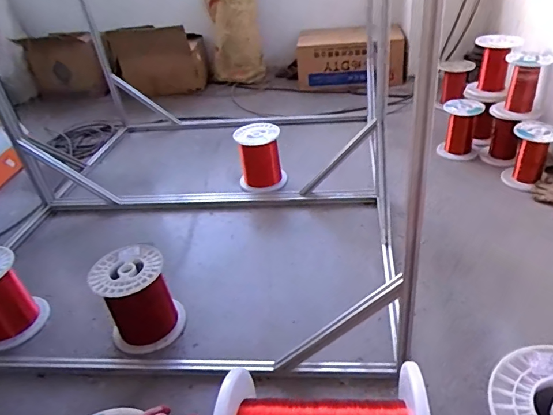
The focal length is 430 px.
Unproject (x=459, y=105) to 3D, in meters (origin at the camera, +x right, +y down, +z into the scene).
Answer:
(0.786, -0.436, 1.821)

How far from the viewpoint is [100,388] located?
1.193 m

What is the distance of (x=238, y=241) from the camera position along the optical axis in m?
1.651

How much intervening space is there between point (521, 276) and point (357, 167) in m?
0.691

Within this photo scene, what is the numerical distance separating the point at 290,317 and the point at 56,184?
134.5 cm

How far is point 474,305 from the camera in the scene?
1216mm

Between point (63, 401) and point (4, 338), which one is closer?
point (63, 401)

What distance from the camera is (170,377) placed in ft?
3.795

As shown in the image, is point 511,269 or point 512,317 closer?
point 512,317

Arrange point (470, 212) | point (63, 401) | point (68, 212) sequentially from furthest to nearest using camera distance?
1. point (68, 212)
2. point (470, 212)
3. point (63, 401)

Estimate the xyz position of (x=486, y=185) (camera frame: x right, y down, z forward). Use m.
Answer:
(0.842, -0.086, 1.688)

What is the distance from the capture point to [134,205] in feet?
6.065

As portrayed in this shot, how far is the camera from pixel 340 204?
1.698 metres

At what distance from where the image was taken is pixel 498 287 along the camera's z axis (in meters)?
1.263

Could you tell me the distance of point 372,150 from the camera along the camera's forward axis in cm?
162.2

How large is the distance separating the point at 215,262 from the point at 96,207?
25.56 inches

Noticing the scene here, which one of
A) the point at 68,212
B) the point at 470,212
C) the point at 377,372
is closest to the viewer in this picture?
the point at 377,372

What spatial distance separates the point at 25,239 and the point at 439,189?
1.681m

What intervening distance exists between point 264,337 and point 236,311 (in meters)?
0.137

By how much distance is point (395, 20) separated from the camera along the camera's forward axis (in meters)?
1.351

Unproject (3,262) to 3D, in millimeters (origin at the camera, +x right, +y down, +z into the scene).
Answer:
(-795, 163, 1316)

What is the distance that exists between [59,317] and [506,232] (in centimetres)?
150.0
